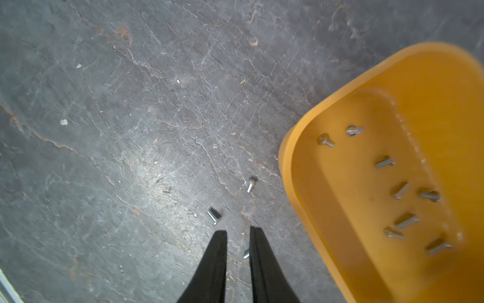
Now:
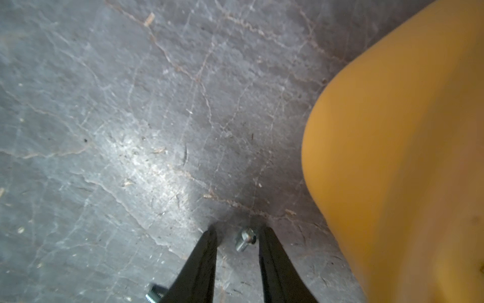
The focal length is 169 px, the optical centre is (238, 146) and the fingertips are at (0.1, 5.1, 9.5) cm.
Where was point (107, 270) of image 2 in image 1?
[189, 193]
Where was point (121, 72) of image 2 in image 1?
[226, 98]
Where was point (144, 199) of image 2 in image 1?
[220, 156]
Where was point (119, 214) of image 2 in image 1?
[206, 162]
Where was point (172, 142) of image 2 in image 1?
[240, 131]
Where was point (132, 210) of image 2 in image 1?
[213, 161]
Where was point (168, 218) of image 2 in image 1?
[229, 168]
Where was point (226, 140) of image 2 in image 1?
[264, 134]
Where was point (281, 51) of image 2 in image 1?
[293, 101]
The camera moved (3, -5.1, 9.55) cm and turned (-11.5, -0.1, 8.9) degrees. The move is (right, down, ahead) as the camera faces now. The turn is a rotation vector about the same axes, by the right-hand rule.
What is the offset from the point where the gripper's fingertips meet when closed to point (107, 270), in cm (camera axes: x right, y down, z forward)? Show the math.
Same point in image 1: (189, 193)
Lens distortion: small
With the camera's turn undone = (189, 193) rotated by (11.5, 0.1, -8.9) degrees = (196, 165)
Shift in y = 165 - 270 = -105 px
Pixels from centre = 165 - 146 = 19 px
Depth = (focal length * move down - pixels from centre * move ahead) / shift = (169 * (-5.1) - 19 * 9.55) / (-105) = (-861.9 - 181.45) / (-105) = -1043.35 / (-105) = 9.9 cm
Right of the camera ~ -7.7 cm
Down from the camera ~ 6.7 cm
Offset = (right, down, depth) - fingertips = (-7.7, 6.7, 9.9) - (0.1, 5.1, 9.5) = (-7.8, 1.6, 0.4) cm
Would closing now pinch that exact spot? no
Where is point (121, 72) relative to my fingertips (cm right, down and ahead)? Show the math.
Same point in image 1: (226, 98)
Lens distortion: small
With the camera's turn undone = (226, 98) rotated by (11.5, 0.1, -8.9) degrees = (215, 61)
Shift in x = 215 - 121 = 94 px
Pixels from centre = 215 - 238 = -23 px
Depth = (focal length * move right - pixels from centre * move ahead) / shift = (169 * 3 - (-23) * 9.55) / 94 = (507 - (-219.65)) / 94 = 726.65 / 94 = 7.7 cm
Right of the camera ~ -5.4 cm
Down from the camera ~ -3.1 cm
Offset = (right, down, depth) - fingertips = (-5.4, -3.1, 7.7) - (0.1, 5.1, 9.5) = (-5.5, -8.2, -1.8) cm
Would closing now pinch that exact spot? no
